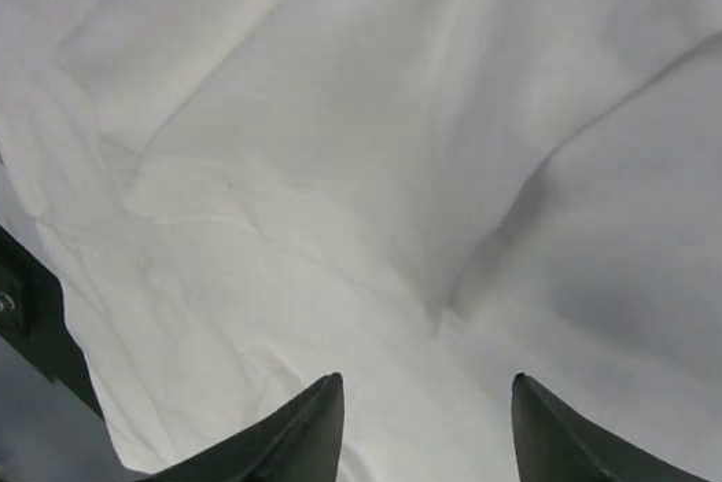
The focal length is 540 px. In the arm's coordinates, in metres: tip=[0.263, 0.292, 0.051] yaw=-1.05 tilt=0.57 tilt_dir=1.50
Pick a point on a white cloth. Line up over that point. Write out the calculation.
White cloth: at (269, 175)
Going straight down, the gripper lands at: (486, 314)
Gap right in the image ≈ -0.087 m
Gap up in the image ≈ 0.035 m
Image right, in the arm's axes = (cos(yaw), sin(yaw)) = (cos(-1.05), sin(-1.05)) = (0.498, -0.867)
Image up, in the arm's axes = (-sin(yaw), cos(yaw)) = (0.867, 0.498)
Move = gap right × image right + gap up × image up = -0.087 × (0.498, -0.867) + 0.035 × (0.867, 0.498) = (-0.013, 0.093) m
Target = tip + move = (0.263, 0.292) + (-0.013, 0.093) = (0.250, 0.385) m
Distance to move = √((-0.013)² + 0.093²) = 0.094 m
Lined up before moving (within 0.02 m)? 0.094 ≥ 0.02, so no
